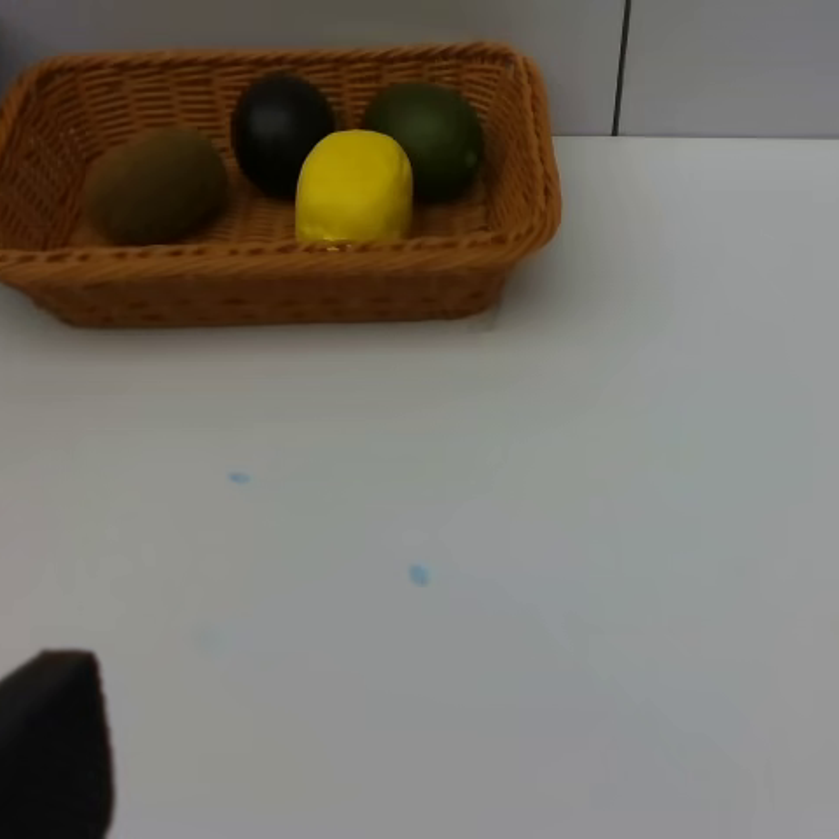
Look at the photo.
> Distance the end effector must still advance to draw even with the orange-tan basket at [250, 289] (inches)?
15.5 inches
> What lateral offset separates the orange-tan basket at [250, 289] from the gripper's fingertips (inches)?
4.4 inches to the left
